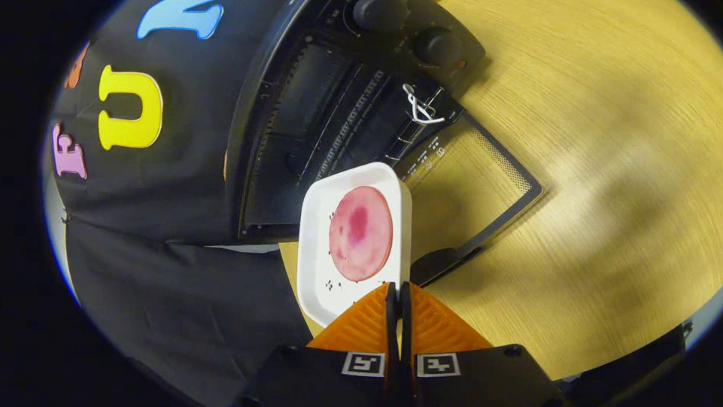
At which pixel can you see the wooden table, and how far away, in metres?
(596, 136), 0.112 metres

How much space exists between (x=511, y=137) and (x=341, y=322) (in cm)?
21.4

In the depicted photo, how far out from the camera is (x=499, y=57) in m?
0.182

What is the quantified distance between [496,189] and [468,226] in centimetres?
5.0

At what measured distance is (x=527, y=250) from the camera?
0.537 ft

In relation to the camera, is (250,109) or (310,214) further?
(310,214)

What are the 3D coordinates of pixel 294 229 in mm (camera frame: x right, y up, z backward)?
(-96, -42, -336)

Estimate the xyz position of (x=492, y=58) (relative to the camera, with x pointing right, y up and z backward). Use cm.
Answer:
(13.6, 18.3, -18.9)

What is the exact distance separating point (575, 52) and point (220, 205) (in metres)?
1.047

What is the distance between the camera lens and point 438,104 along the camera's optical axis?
194 mm

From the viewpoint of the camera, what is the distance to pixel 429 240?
26.1 centimetres

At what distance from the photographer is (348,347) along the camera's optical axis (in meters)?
0.082

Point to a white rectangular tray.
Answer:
(317, 264)

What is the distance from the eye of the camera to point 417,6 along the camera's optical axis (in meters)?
0.113

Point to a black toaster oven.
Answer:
(340, 83)

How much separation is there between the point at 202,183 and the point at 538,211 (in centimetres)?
91.3

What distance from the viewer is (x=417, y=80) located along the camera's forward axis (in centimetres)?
18.3

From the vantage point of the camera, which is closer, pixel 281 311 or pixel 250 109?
pixel 250 109

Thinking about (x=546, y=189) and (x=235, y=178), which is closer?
(x=546, y=189)

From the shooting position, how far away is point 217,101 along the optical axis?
0.531 metres
